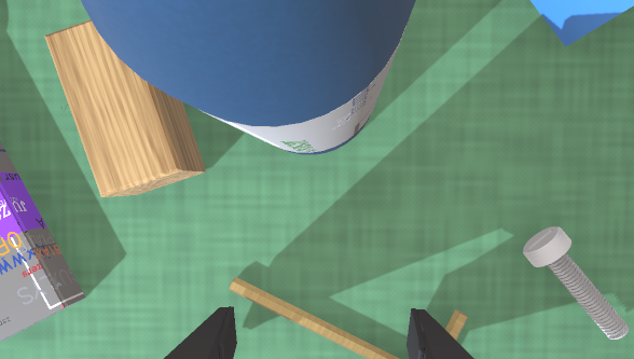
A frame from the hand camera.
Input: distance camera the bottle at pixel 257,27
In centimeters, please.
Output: 4.7 cm
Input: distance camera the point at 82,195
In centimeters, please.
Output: 17.1 cm
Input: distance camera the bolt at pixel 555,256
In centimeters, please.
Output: 14.6 cm
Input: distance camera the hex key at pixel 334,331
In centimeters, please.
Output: 16.1 cm
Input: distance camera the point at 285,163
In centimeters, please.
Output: 16.7 cm
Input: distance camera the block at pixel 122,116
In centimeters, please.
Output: 14.3 cm
